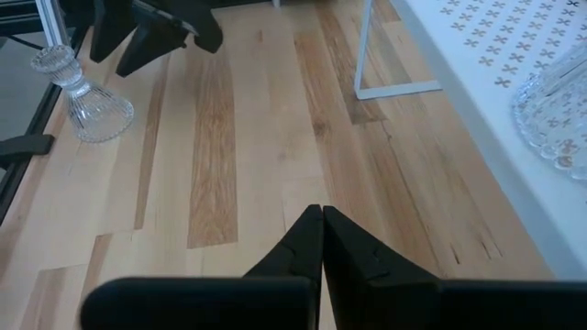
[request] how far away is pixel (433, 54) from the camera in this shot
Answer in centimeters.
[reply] 16.0
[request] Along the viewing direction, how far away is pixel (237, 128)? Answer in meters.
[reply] 0.341
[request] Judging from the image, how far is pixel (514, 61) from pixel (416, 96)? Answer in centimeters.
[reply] 20.9
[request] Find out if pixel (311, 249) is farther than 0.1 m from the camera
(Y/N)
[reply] N
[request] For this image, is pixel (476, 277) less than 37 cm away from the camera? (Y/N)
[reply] Y
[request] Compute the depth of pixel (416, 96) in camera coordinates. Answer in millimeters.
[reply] 352
